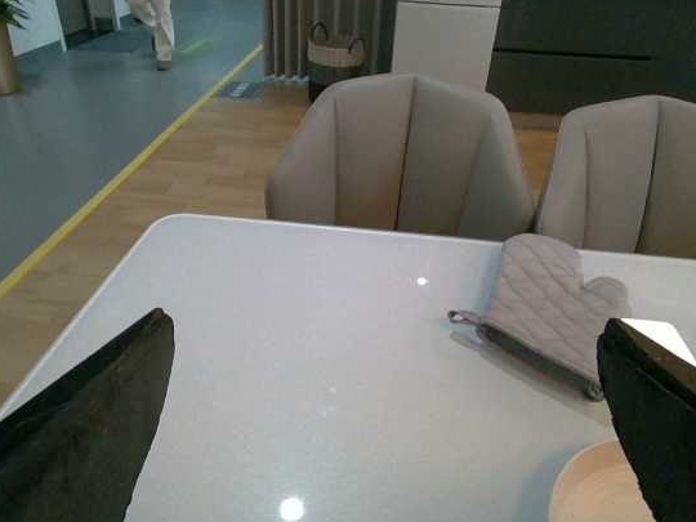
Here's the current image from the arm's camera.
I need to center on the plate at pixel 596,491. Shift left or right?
right
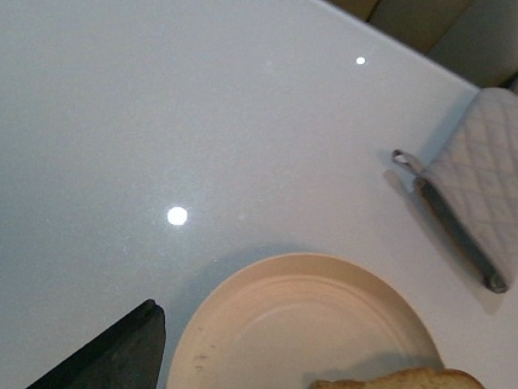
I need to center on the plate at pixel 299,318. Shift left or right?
left
